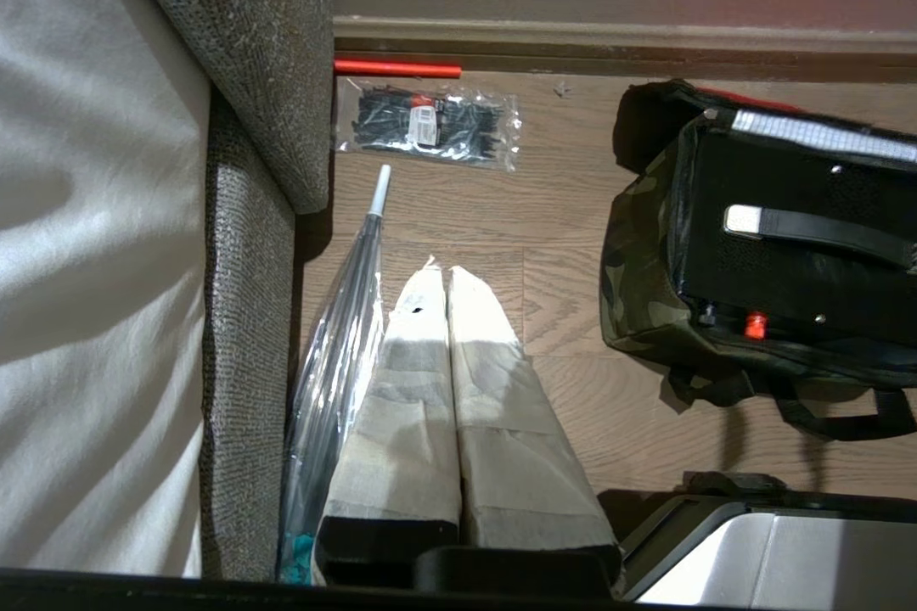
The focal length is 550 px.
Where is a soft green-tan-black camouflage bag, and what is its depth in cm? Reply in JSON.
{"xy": [766, 291], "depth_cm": 51.6}
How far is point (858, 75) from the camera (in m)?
0.688
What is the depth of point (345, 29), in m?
0.667
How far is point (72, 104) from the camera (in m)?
0.201
